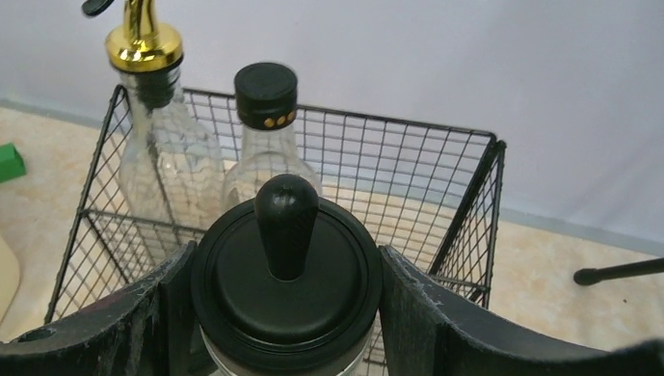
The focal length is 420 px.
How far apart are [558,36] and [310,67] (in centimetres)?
24.5

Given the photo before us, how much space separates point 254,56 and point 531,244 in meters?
0.394

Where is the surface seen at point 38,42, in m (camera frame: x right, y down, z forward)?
(-0.398, -0.197, 0.535)

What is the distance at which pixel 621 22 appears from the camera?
0.379m

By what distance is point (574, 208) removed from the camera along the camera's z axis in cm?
53.7

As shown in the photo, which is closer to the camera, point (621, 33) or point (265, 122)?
point (265, 122)

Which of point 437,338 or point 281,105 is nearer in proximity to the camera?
point 437,338

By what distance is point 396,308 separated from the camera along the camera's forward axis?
0.388ft

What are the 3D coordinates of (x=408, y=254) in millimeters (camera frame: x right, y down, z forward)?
(87, 76, 487)

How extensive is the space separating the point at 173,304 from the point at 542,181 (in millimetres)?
509

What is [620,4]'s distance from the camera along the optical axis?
36.9 centimetres

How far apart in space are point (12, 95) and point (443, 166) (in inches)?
26.15

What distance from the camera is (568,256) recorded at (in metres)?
0.499

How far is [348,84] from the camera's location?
18.99 inches

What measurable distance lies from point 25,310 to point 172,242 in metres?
0.262

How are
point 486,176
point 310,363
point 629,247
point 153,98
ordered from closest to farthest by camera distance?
point 310,363 → point 153,98 → point 486,176 → point 629,247

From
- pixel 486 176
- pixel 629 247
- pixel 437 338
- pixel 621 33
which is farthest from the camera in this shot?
pixel 629 247

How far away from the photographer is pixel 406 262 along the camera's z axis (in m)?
0.126

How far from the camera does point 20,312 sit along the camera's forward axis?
397 mm

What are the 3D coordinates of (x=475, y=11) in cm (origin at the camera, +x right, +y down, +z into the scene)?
(13.2, -16.3, 39.7)

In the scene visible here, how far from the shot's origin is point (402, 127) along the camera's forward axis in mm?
507

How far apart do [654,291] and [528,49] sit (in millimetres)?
303

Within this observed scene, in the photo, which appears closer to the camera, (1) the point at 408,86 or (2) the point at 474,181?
(2) the point at 474,181
